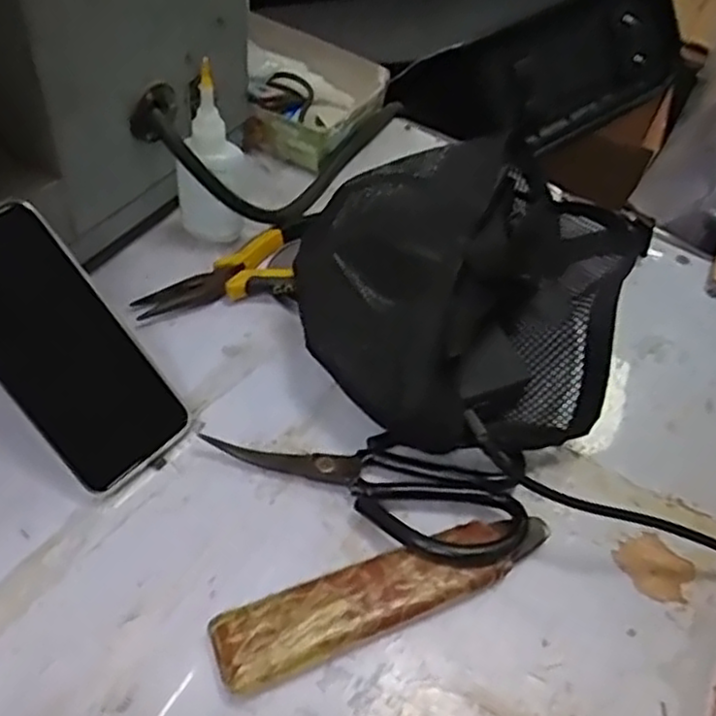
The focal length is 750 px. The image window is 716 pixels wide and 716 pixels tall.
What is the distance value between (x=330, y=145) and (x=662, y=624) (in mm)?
418

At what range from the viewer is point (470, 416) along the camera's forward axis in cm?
42.2

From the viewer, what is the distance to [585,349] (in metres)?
0.45

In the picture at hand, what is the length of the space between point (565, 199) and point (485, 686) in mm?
389

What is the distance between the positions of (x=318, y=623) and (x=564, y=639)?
131mm

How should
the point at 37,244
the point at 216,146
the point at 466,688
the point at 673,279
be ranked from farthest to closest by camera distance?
1. the point at 673,279
2. the point at 216,146
3. the point at 37,244
4. the point at 466,688

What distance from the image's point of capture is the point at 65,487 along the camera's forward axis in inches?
16.38

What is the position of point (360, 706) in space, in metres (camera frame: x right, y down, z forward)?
(0.001, 0.171, 0.365)

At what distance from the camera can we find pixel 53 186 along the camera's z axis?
0.45 m

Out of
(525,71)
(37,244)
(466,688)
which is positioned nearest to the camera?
(466,688)

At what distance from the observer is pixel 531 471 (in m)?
0.46

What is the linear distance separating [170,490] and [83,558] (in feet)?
0.19

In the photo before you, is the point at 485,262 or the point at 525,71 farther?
the point at 525,71

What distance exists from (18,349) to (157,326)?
0.11 m

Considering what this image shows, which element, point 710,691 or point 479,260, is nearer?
point 710,691

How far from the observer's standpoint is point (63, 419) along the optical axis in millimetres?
411

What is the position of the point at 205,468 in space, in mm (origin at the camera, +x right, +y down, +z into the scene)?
(-90, 64, 437)

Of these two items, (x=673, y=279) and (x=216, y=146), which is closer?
(x=216, y=146)

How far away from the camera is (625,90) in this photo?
0.97 m

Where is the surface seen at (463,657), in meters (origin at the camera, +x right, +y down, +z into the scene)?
(0.054, 0.152, 0.380)

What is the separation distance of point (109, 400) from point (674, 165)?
0.63m

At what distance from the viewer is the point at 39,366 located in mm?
408

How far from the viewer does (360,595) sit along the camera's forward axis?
37.8 cm
